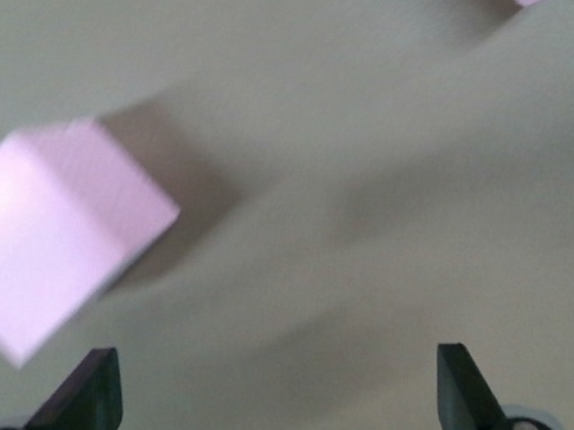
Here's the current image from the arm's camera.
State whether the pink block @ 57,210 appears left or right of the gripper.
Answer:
For the pink block @ 57,210, it's left.
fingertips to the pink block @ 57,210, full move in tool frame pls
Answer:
Move the gripper 3.2 inches to the left, 1.5 inches up and 1.2 inches forward.
